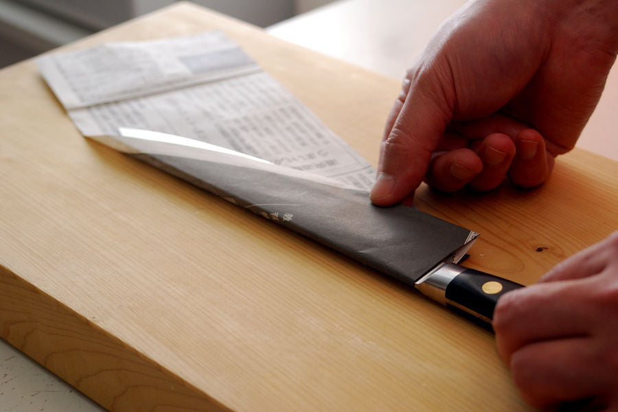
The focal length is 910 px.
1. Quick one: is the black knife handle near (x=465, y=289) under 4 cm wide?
yes
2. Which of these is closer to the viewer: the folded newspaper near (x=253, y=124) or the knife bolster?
the knife bolster
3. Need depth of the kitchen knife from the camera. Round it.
50 cm
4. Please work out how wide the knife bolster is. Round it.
2 cm
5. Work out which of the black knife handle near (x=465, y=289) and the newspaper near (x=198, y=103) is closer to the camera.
the black knife handle
